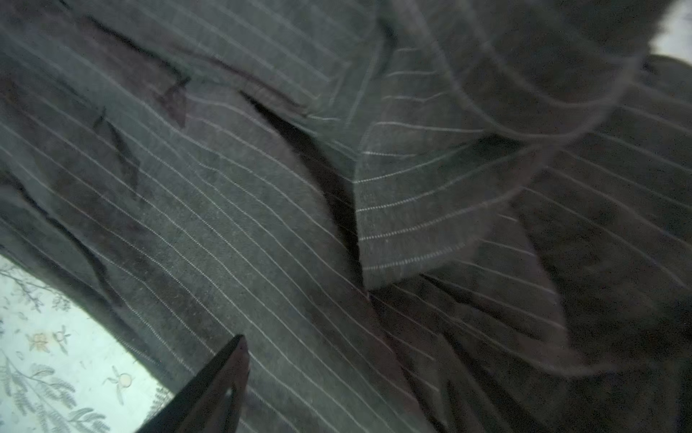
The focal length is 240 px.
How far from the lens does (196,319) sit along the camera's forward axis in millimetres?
140

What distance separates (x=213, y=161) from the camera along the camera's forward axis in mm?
132

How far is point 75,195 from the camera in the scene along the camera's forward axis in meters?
0.138

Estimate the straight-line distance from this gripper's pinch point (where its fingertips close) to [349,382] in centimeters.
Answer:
4.8

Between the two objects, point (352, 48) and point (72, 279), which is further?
point (72, 279)

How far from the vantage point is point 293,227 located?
0.130 m

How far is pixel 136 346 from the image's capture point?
13.8 centimetres

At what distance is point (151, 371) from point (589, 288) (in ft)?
0.763

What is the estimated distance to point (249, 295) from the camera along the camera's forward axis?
0.457 ft

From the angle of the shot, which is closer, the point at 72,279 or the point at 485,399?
the point at 485,399

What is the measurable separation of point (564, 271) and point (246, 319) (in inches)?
6.58

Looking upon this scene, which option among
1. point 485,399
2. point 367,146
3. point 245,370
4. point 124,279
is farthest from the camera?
point 124,279

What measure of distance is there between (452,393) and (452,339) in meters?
0.016

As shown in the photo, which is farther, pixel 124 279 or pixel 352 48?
pixel 124 279

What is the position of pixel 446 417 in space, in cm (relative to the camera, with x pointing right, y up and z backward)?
(3.7, -6.8, -8.5)

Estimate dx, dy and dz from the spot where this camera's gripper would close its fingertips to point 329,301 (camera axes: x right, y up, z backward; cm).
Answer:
(-0.6, 0.4, -3.8)

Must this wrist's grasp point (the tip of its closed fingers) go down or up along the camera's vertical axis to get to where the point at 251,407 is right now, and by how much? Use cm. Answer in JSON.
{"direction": "down", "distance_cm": 5.0}

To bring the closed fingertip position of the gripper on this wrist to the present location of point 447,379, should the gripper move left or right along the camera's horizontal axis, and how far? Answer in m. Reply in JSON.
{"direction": "right", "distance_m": 0.038}

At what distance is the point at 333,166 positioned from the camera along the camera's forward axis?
5.34 inches

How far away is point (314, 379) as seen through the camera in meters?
0.130

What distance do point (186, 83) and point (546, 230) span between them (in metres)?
0.205

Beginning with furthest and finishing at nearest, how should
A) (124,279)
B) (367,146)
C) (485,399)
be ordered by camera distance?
1. (124,279)
2. (367,146)
3. (485,399)

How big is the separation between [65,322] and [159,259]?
3.13 inches

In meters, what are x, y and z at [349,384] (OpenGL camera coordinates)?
(0.004, -0.086, -0.128)

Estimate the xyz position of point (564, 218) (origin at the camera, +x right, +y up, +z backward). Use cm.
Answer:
(10.5, -0.3, -11.4)

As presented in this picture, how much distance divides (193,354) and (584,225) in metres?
0.207

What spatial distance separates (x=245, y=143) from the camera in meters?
0.125
